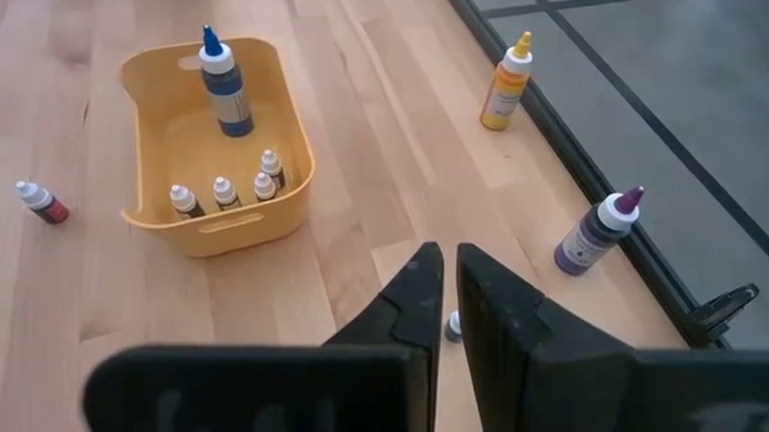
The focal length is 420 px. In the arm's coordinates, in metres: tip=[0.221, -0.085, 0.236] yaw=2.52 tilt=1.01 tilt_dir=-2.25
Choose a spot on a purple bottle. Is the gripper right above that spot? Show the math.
Purple bottle: at (605, 224)
Where the gripper would land: (389, 427)
Gap right in the image ≈ 0.163 m
Gap up in the image ≈ 0.134 m
Image right, in the arm's axes = (cos(yaw), sin(yaw)) = (cos(2.52), sin(2.52)) = (-0.813, 0.582)
Image up, in the arm's axes = (-sin(yaw), cos(yaw)) = (-0.582, -0.813)
Move = gap right · image right + gap up · image up = 0.163 · (-0.813, 0.582) + 0.134 · (-0.582, -0.813) = (-0.211, -0.014) m
Goal = tip + move = (0.221, -0.085) + (-0.211, -0.014) = (0.010, -0.099) m
Distance to move = √((-0.211)² + (-0.014)²) = 0.211 m
Lined up (within 0.02 m)? 0.211 ≥ 0.02, so no
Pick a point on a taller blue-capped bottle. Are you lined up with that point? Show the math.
Taller blue-capped bottle: at (221, 68)
Where the gripper would land: (389, 427)
Gap right in the image ≈ -0.166 m
Gap up in the image ≈ 0.268 m
Image right, in the arm's axes = (cos(yaw), sin(yaw)) = (cos(2.52), sin(2.52)) = (-0.813, 0.582)
Image up, in the arm's axes = (-sin(yaw), cos(yaw)) = (-0.582, -0.813)
Move = gap right · image right + gap up · image up = -0.166 · (-0.813, 0.582) + 0.268 · (-0.582, -0.813) = (-0.021, -0.314) m
Goal = tip + move = (0.221, -0.085) + (-0.021, -0.314) = (0.200, -0.399) m
Distance to move = √((-0.021)² + (-0.314)²) = 0.315 m
Lined up (within 0.02 m)? 0.315 ≥ 0.02, so no
